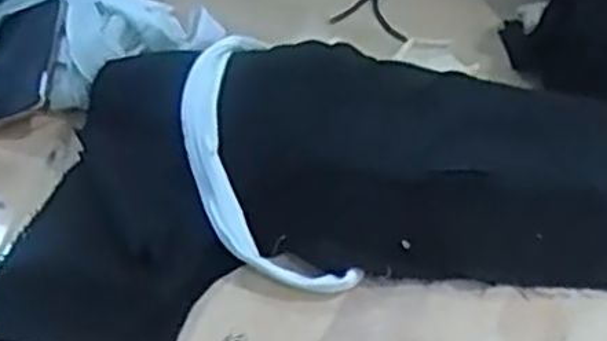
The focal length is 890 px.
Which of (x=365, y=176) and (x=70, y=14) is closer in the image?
(x=365, y=176)

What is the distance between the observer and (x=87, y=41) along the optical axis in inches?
30.40

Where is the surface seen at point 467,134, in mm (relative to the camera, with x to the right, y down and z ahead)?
(118, -26, 648)

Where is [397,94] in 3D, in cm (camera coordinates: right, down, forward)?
(6.8, -5.6, 65.8)

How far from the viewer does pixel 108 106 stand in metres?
0.703

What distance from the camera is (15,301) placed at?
60.5cm

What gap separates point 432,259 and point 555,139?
12.9 cm

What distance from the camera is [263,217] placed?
0.633m

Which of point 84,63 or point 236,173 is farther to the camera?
point 84,63

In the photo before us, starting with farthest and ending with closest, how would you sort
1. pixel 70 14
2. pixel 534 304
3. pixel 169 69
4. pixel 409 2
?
pixel 409 2 → pixel 70 14 → pixel 169 69 → pixel 534 304

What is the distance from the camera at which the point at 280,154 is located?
63.8cm

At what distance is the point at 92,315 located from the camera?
0.597 metres

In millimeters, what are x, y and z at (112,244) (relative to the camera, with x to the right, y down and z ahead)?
(-132, 51, 614)

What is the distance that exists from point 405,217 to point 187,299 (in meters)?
0.162

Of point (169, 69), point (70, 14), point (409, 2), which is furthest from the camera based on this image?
point (409, 2)

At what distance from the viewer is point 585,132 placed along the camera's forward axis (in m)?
0.665

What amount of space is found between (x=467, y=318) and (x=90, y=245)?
10.51 inches

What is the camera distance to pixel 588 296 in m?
0.632

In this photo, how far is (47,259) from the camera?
24.65 inches

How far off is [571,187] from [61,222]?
37.1 centimetres

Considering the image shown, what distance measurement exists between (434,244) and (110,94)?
28.1 cm

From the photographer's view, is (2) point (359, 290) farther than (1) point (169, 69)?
No

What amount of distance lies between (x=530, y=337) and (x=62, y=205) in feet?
1.149
